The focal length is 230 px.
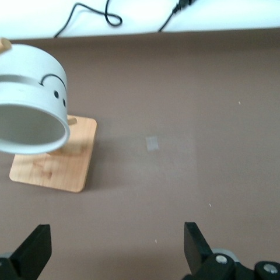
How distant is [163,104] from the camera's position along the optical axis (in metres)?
0.51

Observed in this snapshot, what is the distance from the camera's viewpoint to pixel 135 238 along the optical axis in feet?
1.43

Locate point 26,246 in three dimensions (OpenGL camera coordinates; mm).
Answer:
(-60, -57, -117)

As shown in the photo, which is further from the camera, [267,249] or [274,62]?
[274,62]

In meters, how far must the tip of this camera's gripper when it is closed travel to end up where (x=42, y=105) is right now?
0.13

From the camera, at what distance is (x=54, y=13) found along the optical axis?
0.58 metres

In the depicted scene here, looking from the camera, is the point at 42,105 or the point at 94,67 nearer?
the point at 42,105

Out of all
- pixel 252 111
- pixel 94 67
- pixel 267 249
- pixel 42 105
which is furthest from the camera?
pixel 94 67

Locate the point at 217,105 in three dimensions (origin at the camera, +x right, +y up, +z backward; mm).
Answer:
(173, 76, -507)

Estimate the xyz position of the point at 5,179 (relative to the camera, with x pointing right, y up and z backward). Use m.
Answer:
(-0.285, -0.085, -0.469)

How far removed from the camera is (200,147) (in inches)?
19.00

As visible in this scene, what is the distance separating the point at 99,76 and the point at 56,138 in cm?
30.9

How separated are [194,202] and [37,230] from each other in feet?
1.21

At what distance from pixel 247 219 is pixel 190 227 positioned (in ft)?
1.21

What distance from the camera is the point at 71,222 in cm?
44.5

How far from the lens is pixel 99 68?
0.54 meters

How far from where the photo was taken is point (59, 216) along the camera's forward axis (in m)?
0.45

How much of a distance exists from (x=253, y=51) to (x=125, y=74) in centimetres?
30.7

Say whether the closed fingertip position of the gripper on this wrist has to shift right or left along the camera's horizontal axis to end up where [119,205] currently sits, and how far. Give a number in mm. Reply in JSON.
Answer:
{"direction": "left", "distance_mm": 25}

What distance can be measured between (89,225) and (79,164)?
126mm

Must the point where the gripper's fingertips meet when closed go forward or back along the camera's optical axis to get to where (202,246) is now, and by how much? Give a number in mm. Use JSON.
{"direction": "back", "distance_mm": 46}

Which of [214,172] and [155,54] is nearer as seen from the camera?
[214,172]

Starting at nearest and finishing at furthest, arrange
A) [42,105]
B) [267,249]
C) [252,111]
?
[42,105] < [267,249] < [252,111]

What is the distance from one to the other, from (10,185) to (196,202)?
38.9cm

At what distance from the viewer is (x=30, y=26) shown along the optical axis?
1.890ft

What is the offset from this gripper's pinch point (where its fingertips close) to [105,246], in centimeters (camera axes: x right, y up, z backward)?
(-5.2, -14.4, -27.0)

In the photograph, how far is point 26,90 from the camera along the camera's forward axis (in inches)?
7.91
